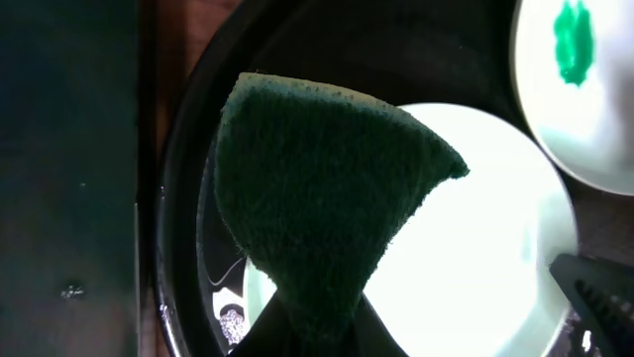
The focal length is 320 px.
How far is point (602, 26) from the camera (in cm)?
17.5
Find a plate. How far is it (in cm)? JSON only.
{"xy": [468, 298], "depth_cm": 18.8}
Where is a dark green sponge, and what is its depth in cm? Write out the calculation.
Pixel: (333, 164)
Endpoints: (221, 122), (384, 248)
Apparent size = sqrt((384 - 221)**2 + (248 - 122)**2) = 206 px
True size ~ 4.5 cm
Depth = focal length * true size / apparent size = 320 * 4.5 / 206 = 7.0 cm
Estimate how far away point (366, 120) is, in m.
0.068
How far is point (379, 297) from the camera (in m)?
0.178
